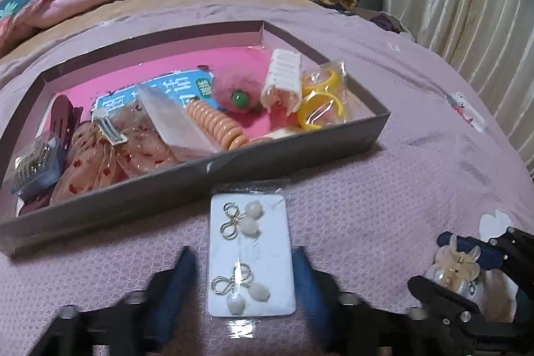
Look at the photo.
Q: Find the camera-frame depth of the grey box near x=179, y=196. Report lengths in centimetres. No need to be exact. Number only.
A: 12
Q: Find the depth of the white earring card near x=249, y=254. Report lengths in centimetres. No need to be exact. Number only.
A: 11
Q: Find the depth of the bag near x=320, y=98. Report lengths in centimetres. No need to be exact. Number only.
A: 17
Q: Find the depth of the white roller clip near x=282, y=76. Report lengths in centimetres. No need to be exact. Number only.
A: 16
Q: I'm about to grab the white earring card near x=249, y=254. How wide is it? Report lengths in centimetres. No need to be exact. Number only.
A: 4
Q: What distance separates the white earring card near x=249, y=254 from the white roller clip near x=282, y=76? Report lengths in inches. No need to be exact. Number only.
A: 5
